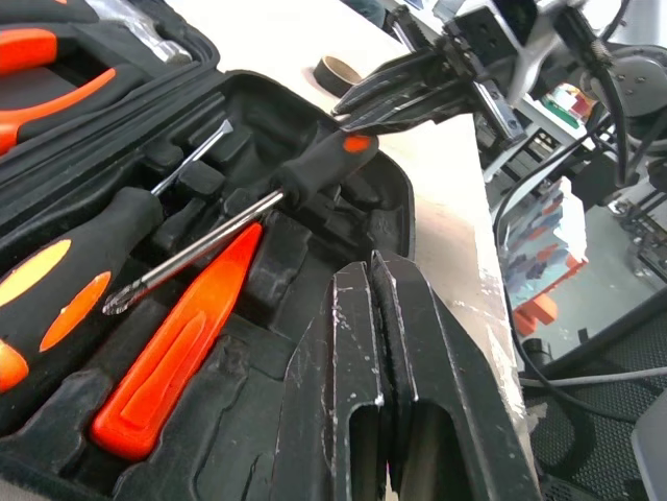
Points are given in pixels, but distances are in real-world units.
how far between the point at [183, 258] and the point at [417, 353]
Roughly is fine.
Around 11cm.
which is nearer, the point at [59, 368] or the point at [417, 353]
I'd say the point at [417, 353].
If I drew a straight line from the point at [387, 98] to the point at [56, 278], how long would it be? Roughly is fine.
Just about 17cm.
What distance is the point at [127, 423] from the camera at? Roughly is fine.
About 11cm from the camera.
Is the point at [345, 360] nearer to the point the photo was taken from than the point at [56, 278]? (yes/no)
Yes
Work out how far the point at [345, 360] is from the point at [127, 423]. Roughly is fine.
About 8cm.
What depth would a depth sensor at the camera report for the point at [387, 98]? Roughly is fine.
About 21cm.
